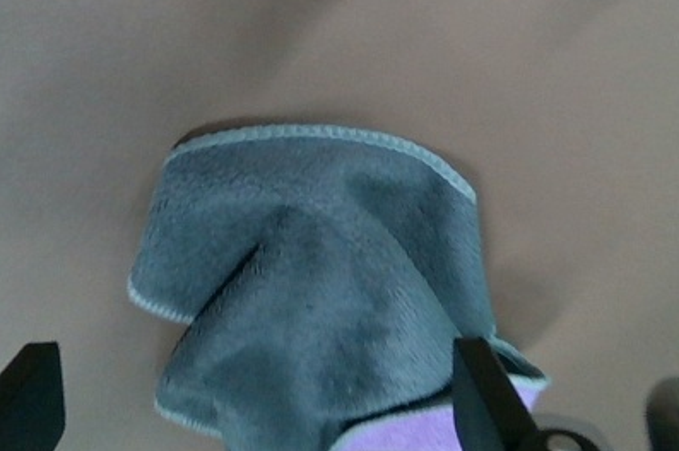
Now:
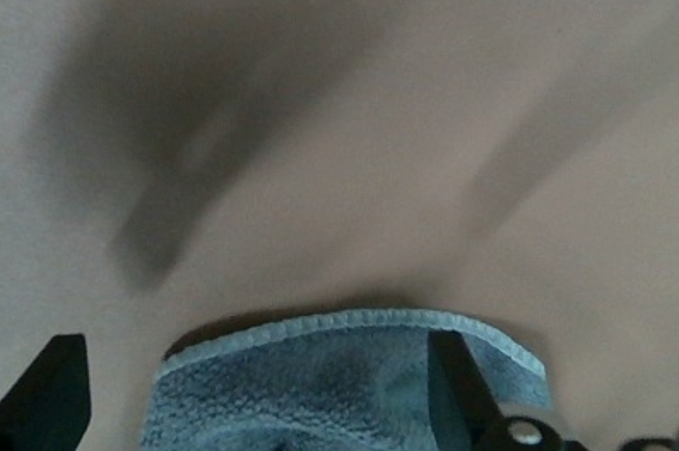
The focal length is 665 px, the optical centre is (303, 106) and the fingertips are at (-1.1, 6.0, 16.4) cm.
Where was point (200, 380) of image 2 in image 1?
[202, 160]
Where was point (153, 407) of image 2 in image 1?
[162, 182]
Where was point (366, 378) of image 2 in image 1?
[332, 166]
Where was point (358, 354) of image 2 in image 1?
[326, 152]
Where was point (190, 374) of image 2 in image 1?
[194, 156]
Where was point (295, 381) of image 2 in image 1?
[276, 164]
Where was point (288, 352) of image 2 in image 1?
[271, 146]
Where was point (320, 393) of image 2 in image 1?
[295, 173]
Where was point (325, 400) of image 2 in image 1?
[299, 177]
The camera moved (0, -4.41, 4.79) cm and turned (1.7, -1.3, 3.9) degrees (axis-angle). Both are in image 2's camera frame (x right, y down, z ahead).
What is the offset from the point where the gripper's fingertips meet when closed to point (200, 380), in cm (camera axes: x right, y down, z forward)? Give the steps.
In image 1: (202, 160)
Lens distortion: small
With the camera's turn undone = (202, 160) rotated by (-1.7, 1.3, -3.9) degrees = (222, 186)
Parallax in y = 186 - 380 = -194 px
Pixels from centre = 186 - 106 = 80 px
Depth = (focal length · move down - pixels from centre · move ahead) / parallax = (665 · (-4.41) - 80 · 4.79) / (-194) = (-2932.65 - 383.2) / (-194) = -3315.85 / (-194) = 17.1 cm
Right of the camera = (x - centre x) · depth / focal length = (200 - 303) · 17.1 / 665 = -2.6 cm
Down from the camera = (y - centre y) · depth / focal length = (380 - 106) · 17.1 / 665 = 7.0 cm
Offset = (right, down, depth) - fingertips = (-2.6, 7.0, 17.1) - (-1.1, 6.0, 16.4) = (-1.5, 1.0, 0.7) cm
Between the fingers? maybe
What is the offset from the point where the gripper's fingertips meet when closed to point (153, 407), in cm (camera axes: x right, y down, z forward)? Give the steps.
In image 1: (162, 182)
Lens distortion: small
With the camera's turn undone = (162, 182) rotated by (-1.7, 1.3, -3.9) degrees = (183, 211)
Parallax in y = 211 - 407 = -196 px
Pixels from centre = 211 - 106 = 105 px
Depth = (focal length · move down - pixels from centre · move ahead) / parallax = (665 · (-4.41) - 105 · 4.79) / (-196) = (-2932.65 - 502.95) / (-196) = -3435.6 / (-196) = 17.5 cm
Right of the camera = (x - centre x) · depth / focal length = (153 - 303) · 17.5 / 665 = -3.9 cm
Down from the camera = (y - centre y) · depth / focal length = (407 - 106) · 17.5 / 665 = 7.9 cm
Offset = (right, down, depth) - fingertips = (-3.9, 7.9, 17.5) - (-1.1, 6.0, 16.4) = (-2.8, 1.9, 1.1) cm
Between the fingers? no
